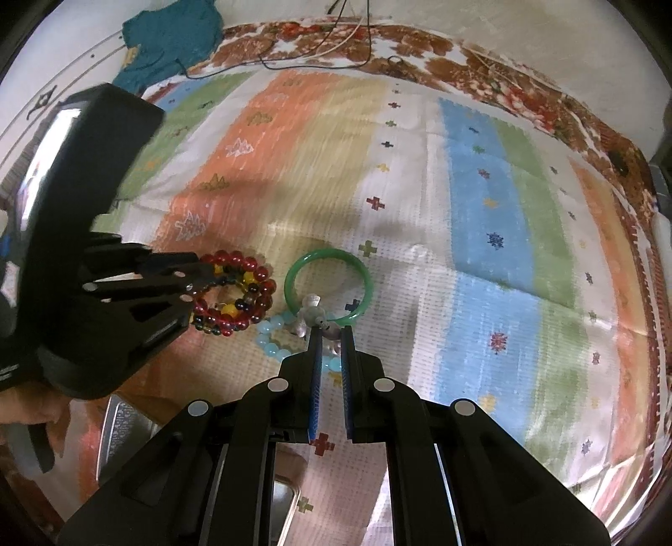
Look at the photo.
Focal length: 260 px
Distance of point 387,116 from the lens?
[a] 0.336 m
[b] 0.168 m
[a]

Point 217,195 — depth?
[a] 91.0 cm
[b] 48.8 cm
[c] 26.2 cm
[c]

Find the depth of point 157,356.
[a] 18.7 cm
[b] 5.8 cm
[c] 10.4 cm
[a]

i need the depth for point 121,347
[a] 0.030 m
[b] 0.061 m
[b]

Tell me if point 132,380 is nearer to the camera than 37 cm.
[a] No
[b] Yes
[b]

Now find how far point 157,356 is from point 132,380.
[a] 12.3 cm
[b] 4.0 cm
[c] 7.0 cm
[b]

